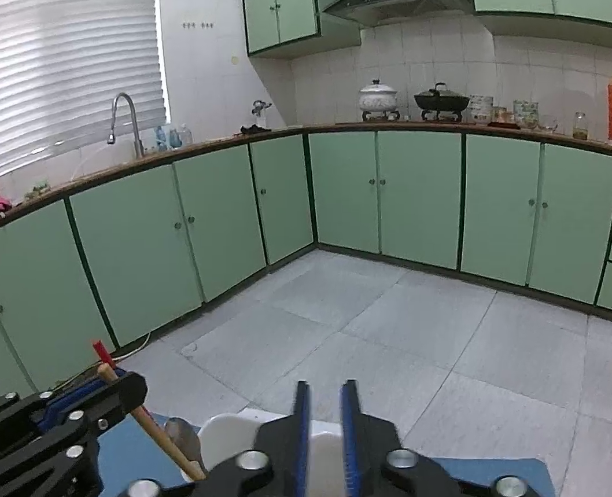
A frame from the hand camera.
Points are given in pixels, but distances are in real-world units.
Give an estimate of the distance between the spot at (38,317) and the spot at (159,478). 1148 millimeters
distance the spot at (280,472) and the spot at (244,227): 1792 millimeters
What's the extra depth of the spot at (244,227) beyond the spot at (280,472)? 1758 millimeters
